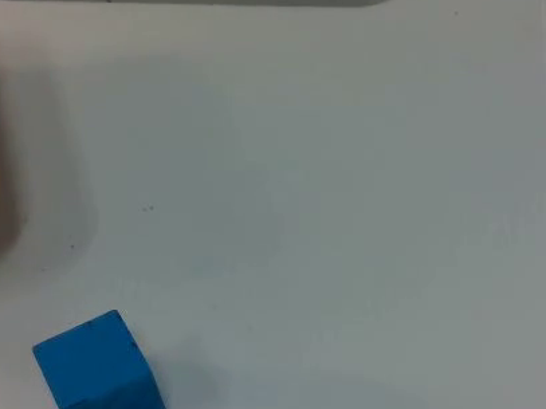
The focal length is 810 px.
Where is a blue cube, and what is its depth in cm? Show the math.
Pixel: (99, 382)
Opposite edges: (56, 405), (145, 361)
Size in pixels = √((145 - 56)² + (405 - 361)²) = 99 px
Real size ≈ 4.8 cm
Distance = focal length × real size / size in pixels = 810 × 4.8 / 99 = 39.3 cm
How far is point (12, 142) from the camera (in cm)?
62.2
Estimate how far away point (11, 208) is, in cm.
57.5
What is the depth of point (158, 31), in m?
0.707
